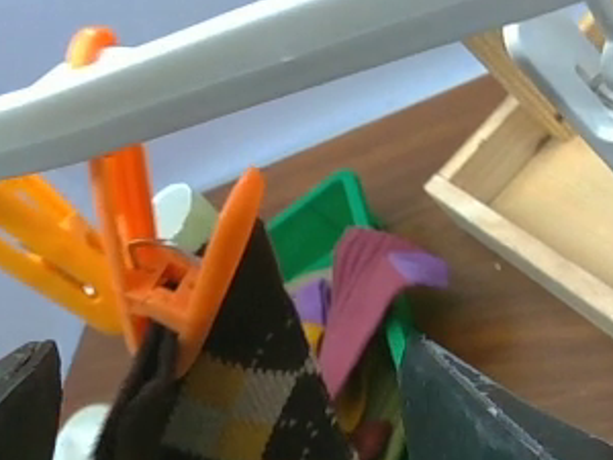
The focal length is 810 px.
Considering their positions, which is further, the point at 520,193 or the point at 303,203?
the point at 303,203

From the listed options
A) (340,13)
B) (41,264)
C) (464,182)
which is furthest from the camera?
(464,182)

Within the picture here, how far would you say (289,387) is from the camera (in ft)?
0.592

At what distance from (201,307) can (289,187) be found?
70.0 centimetres

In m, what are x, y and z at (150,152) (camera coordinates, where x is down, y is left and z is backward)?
(-0.097, 0.196, -0.999)

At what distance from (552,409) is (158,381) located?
0.403 metres

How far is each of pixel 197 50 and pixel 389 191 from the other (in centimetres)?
64.5

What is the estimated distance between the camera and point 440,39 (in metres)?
0.112

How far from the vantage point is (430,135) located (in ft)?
2.471

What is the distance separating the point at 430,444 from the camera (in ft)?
0.427

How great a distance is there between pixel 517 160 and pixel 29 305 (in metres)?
0.640

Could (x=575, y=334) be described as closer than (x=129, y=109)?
No

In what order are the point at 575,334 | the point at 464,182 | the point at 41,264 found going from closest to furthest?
the point at 41,264 < the point at 575,334 < the point at 464,182

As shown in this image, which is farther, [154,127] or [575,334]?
[575,334]

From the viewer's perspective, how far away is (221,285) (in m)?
0.168

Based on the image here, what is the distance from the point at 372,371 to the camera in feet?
1.935

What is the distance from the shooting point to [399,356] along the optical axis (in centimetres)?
53.7

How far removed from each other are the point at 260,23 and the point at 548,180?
54.2 cm

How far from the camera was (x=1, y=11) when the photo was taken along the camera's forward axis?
0.859m

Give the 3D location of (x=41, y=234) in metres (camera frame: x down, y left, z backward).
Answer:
(0.001, 0.055, -0.164)

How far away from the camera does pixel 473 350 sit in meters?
0.584

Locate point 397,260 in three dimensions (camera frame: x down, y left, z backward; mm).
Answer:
(21, -62, -566)

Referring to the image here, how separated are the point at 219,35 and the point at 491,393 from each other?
0.063 metres
